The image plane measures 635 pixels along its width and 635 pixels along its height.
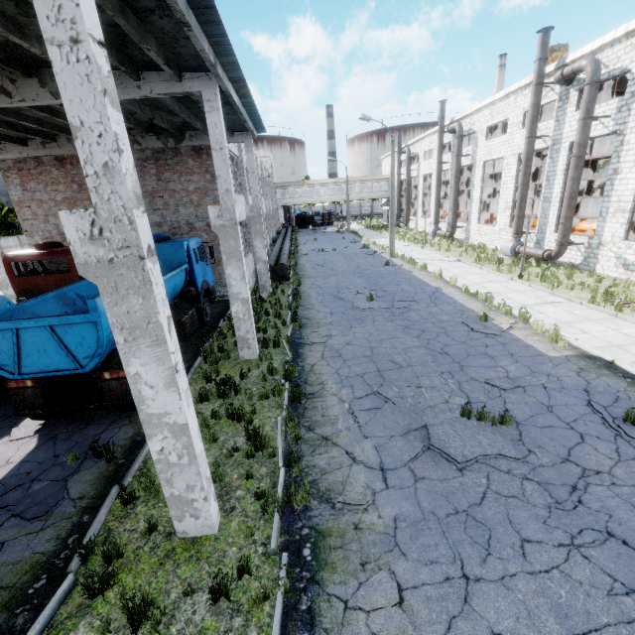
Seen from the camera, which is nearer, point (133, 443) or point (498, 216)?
point (133, 443)

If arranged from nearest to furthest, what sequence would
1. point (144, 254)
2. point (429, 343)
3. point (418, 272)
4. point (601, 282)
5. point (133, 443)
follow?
point (144, 254)
point (133, 443)
point (429, 343)
point (601, 282)
point (418, 272)

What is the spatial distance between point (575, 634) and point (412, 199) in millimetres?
47632

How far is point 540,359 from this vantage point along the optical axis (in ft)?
30.2

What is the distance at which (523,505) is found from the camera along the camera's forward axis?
5.06 m

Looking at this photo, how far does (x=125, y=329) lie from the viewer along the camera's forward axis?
378cm

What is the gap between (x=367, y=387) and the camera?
8453 mm

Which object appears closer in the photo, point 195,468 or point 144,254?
point 144,254

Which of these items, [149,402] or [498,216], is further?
[498,216]

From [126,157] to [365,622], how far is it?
5.93 metres

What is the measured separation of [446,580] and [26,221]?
21.6 m

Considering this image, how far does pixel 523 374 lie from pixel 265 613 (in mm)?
8009

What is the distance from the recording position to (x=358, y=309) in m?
14.6

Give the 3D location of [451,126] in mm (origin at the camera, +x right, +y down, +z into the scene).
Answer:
(12247, -17398, 28922)

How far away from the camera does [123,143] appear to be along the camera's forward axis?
3270 millimetres

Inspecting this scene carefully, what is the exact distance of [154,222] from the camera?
1620 centimetres

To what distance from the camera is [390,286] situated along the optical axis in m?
17.9

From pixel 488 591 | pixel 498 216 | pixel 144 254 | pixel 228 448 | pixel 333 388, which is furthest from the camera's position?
pixel 498 216

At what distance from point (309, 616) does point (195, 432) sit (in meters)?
2.69

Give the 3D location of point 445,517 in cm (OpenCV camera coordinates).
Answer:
(201, 313, 496)

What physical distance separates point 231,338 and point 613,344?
12677mm

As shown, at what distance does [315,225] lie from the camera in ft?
204

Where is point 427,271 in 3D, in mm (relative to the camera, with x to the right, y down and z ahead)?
(7106, -2990, 20578)
